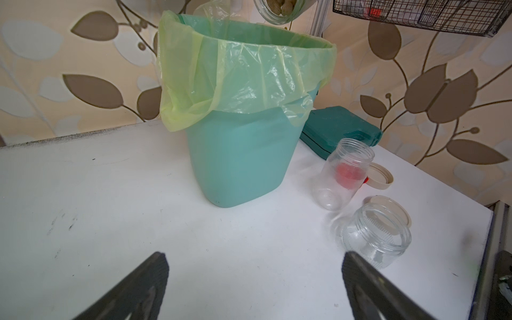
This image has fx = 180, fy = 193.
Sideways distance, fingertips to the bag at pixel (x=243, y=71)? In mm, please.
It's 11 millimetres left.
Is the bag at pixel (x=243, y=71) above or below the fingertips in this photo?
In the photo, the bag at pixel (x=243, y=71) is above the fingertips.
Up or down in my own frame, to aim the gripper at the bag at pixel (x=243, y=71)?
Go up.
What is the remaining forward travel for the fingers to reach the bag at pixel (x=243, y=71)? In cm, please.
Approximately 13 centimetres.
